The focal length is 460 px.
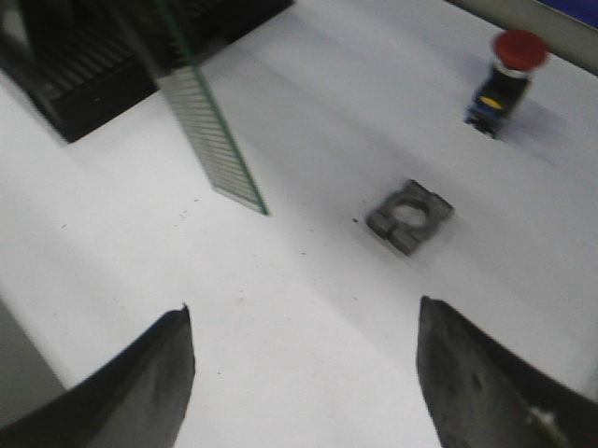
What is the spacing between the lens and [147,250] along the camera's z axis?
0.330 metres

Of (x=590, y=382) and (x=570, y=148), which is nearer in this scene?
(x=590, y=382)

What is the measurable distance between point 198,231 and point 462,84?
272mm

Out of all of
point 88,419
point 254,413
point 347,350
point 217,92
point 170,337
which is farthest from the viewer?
point 217,92

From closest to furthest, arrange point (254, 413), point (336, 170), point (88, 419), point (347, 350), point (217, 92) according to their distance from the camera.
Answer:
point (88, 419) < point (254, 413) < point (347, 350) < point (336, 170) < point (217, 92)

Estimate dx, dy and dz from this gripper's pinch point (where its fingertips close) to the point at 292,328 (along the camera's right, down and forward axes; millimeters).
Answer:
(-5, 43, 185)

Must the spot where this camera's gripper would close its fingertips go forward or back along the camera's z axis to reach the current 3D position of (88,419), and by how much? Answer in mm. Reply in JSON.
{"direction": "back", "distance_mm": 47}

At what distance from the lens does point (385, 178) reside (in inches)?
14.39

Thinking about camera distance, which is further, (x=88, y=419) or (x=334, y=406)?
(x=334, y=406)

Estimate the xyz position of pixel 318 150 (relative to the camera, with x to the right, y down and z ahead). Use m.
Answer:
(0.018, -0.052, 0.380)

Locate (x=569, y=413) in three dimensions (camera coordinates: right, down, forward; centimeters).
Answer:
(3.9, 2.9, 6.7)

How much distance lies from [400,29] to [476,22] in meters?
0.078

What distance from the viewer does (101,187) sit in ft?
1.177

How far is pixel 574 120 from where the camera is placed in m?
0.397

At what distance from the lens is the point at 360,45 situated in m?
0.449

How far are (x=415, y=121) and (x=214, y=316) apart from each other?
0.767ft

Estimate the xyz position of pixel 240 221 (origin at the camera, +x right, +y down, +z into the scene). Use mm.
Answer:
(-42, 6, 344)

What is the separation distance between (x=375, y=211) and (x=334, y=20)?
0.775 ft

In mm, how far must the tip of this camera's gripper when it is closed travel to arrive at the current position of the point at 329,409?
182

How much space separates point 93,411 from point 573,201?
1.232 ft

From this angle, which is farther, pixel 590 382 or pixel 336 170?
pixel 336 170

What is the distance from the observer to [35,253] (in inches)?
12.91

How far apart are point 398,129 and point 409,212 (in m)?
0.084

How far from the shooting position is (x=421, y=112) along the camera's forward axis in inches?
15.87

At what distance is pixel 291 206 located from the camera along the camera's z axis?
1.153 feet

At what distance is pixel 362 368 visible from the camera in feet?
0.949

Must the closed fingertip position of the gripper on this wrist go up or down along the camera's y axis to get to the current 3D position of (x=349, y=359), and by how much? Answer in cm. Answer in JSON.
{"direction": "down", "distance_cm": 6.1}
